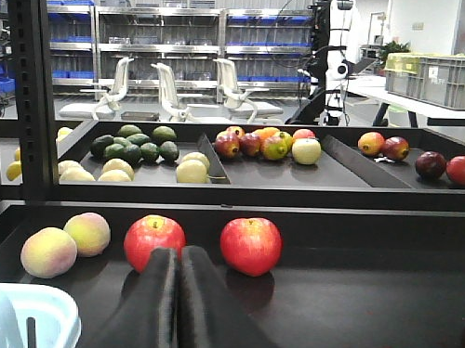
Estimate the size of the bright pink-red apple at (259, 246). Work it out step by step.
Physical size ~ 9.5 cm
Endpoints: (220, 246), (282, 246)
Apparent size = 282 - 220 = 62 px
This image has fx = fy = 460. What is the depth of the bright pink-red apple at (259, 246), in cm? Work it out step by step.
Distance from the camera = focal length * physical size / apparent size = 460 * 9.5 / 62 = 70.5 cm
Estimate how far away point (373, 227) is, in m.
0.82
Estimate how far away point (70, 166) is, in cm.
105.2
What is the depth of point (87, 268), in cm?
74.4
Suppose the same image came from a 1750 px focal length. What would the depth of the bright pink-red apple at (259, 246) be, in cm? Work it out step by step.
Distance from the camera = focal length * physical size / apparent size = 1750 * 9.5 / 62 = 268.1 cm
